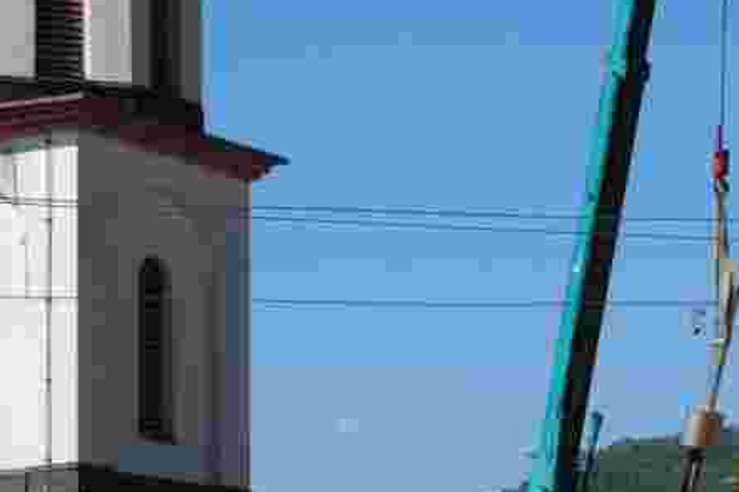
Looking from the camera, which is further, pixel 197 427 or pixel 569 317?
pixel 197 427

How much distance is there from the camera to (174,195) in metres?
46.1

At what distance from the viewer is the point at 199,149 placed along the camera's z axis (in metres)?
46.2

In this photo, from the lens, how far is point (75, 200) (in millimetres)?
44368

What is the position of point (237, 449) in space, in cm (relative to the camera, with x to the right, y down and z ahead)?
(-189, 292, 4685)

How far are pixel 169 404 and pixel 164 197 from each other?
2.90 m

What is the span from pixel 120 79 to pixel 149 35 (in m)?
0.88

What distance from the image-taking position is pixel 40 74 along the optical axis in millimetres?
45066

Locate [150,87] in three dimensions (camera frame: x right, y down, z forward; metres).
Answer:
(-3.05, -2.22, 45.83)

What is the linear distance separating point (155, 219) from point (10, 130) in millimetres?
2514

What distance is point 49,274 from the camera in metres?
44.3

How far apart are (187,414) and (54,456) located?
2.84 m

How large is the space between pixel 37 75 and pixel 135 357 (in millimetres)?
4099

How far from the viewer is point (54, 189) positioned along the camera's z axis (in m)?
44.5

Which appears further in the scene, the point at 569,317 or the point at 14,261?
the point at 14,261

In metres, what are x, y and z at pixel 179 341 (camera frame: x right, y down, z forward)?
(-2.68, 1.34, 46.05)

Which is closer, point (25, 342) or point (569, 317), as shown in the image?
point (569, 317)

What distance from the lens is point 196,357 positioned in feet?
152

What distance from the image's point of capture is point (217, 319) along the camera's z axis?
46698mm

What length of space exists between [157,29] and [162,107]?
3.88 ft

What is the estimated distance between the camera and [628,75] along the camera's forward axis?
3397cm
